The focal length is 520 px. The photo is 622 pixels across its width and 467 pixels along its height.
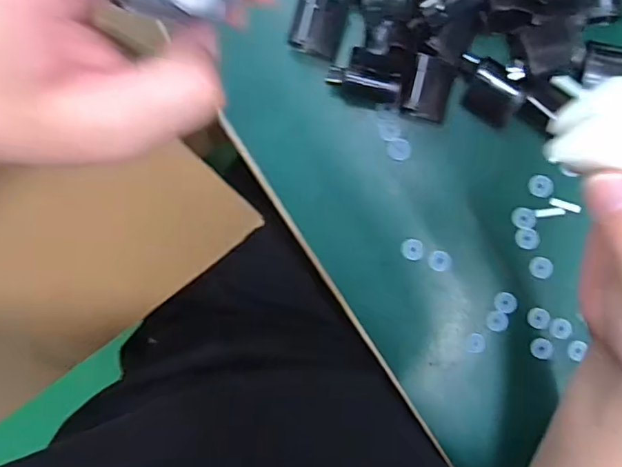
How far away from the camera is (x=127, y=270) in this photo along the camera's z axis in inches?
18.05

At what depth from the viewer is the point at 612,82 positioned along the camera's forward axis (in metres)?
0.17

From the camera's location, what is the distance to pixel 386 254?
444mm

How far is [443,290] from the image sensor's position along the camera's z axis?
17.08 inches

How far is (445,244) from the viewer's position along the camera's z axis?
0.43 metres

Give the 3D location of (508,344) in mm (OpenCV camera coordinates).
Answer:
(173, 97, 422)

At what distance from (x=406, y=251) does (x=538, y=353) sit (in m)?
0.15

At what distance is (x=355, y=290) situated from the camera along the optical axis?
1.478 ft

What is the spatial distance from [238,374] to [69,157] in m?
0.24

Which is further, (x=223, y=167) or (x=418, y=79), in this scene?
(x=223, y=167)

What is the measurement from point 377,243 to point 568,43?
0.21 m

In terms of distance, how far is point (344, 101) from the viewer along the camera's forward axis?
1.424 ft

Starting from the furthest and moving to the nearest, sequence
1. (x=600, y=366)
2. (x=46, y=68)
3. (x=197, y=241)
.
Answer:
(x=197, y=241), (x=600, y=366), (x=46, y=68)

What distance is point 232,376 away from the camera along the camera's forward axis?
39.8cm

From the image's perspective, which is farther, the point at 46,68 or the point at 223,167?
the point at 223,167

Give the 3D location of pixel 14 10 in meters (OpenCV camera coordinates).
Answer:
(-0.079, -0.060, 0.166)

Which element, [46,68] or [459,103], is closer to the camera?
[46,68]

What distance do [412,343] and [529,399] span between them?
115mm

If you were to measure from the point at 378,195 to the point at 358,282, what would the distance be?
0.08m

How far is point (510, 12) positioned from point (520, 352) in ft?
0.91

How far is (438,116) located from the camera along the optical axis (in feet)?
1.37

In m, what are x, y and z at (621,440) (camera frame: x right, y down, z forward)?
(0.171, 0.114, 0.251)

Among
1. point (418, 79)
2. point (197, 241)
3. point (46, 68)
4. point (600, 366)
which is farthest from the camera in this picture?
point (197, 241)
